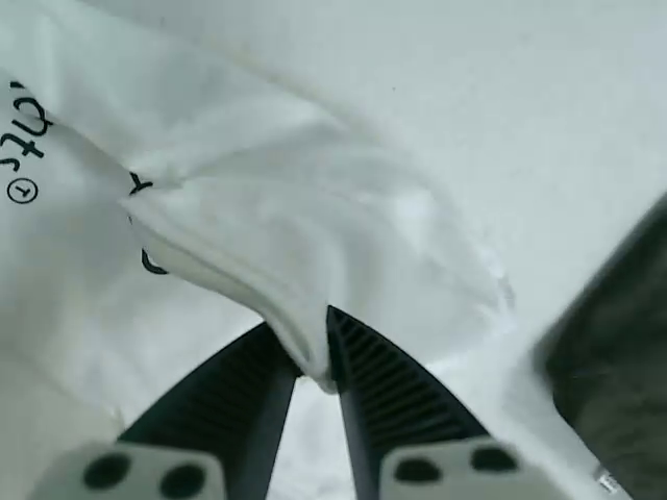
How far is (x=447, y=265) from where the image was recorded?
0.193 meters

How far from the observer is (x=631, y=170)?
0.286m

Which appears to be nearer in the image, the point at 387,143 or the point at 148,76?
the point at 148,76

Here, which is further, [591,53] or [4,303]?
[591,53]

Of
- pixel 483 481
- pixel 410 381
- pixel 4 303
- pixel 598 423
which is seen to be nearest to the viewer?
pixel 483 481

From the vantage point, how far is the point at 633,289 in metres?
0.267

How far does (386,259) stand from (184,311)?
79 mm

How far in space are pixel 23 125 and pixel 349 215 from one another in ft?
0.388

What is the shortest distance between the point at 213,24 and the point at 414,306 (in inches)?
6.95

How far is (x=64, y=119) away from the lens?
0.163 m

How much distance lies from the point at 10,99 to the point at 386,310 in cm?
15.3

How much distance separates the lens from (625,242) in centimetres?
28.2

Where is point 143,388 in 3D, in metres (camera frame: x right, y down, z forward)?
(-0.074, 0.051, 0.173)

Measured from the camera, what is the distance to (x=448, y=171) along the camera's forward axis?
0.264 meters

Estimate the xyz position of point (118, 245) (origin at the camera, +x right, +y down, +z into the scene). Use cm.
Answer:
(-8.3, -0.2, 17.3)

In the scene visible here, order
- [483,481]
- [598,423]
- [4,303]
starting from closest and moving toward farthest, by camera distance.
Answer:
[483,481] < [4,303] < [598,423]

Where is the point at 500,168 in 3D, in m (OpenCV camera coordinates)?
(0.089, -0.047, 0.270)

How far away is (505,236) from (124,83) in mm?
205

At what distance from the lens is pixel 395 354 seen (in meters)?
0.088

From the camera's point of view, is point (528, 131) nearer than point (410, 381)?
No

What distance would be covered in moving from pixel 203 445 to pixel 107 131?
0.135 metres

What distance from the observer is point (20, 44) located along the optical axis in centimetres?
15.7

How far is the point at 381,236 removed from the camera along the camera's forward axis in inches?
7.18
